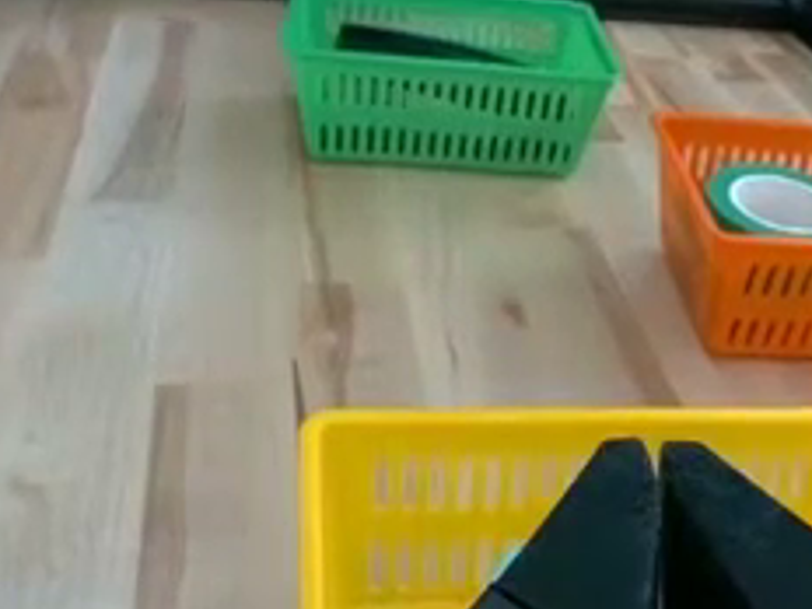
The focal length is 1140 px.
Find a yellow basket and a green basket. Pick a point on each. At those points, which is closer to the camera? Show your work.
Yellow basket: at (432, 484), depth ≈ 28.8 cm
Green basket: at (411, 110), depth ≈ 50.8 cm
Depths: 28.8 < 50.8
Closer: yellow basket
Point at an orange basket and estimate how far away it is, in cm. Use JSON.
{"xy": [792, 299], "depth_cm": 41.2}
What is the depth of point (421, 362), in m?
0.40
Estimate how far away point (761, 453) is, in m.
0.30
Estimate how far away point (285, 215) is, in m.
0.47
